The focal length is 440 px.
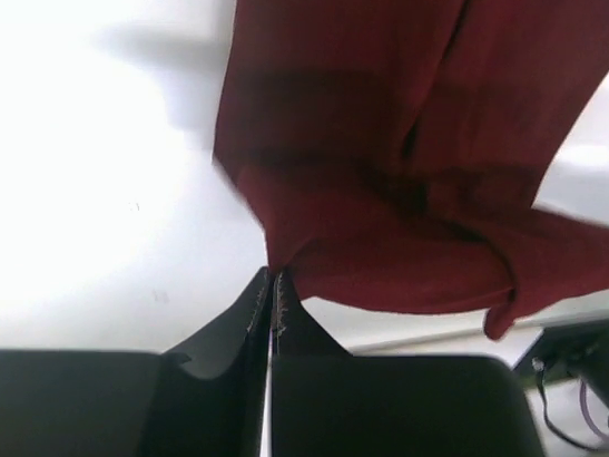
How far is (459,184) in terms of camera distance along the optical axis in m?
0.245

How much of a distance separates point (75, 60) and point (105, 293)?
0.129 meters

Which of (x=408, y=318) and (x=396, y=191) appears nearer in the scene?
(x=396, y=191)

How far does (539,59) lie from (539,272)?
11.4 cm

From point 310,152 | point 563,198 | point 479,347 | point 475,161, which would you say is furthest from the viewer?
point 479,347

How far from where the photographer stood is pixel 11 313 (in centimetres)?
23.1

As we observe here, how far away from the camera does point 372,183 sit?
0.221 m

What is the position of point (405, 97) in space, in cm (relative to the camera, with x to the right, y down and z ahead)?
(4.8, -6.2, 20.6)

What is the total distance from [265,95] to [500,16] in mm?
114

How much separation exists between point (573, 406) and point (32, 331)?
633mm

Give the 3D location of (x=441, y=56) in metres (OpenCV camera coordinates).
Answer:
(0.063, -0.079, 0.200)

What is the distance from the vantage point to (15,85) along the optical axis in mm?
164

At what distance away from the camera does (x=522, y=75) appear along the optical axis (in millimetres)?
225

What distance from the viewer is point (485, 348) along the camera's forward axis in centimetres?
40.7

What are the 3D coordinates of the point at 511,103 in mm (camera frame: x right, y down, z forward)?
(110, -66, 233)

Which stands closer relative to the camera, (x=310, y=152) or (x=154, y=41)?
(x=154, y=41)

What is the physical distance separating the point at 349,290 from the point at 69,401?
13.3 centimetres

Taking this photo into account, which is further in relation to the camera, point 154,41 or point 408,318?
point 408,318

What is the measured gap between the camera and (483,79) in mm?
220

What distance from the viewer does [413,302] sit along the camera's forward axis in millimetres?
171

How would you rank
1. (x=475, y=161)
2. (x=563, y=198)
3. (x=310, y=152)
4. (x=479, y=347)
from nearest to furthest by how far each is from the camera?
1. (x=310, y=152)
2. (x=475, y=161)
3. (x=563, y=198)
4. (x=479, y=347)

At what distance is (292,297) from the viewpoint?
0.374 ft

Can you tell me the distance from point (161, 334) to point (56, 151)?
0.452 ft
